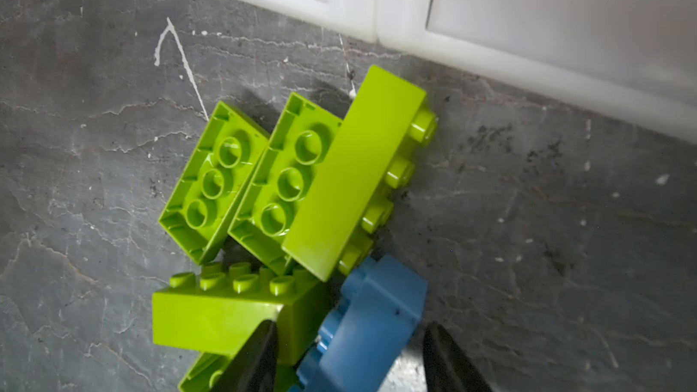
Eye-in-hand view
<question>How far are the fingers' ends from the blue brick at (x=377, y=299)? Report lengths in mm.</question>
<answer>About 18 millimetres</answer>
